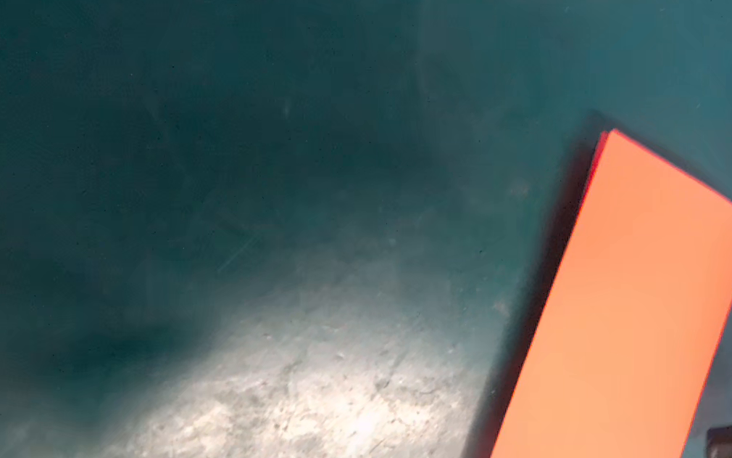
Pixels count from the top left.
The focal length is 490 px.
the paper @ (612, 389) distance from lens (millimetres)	183
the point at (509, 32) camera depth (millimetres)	144
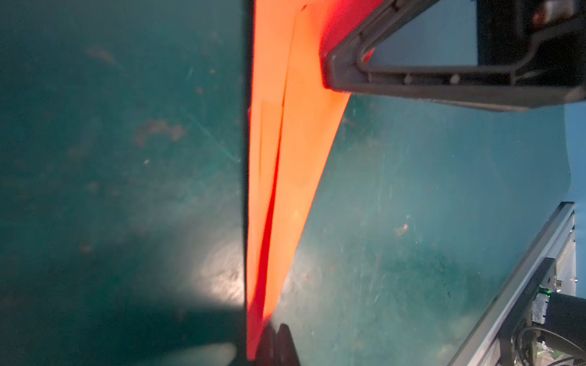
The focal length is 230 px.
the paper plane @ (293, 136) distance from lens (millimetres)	100
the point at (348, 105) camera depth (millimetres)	121
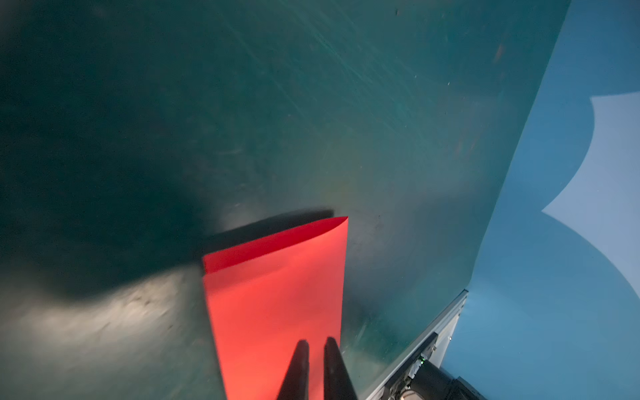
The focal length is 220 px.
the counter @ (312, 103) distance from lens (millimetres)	119
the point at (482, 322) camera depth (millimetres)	612
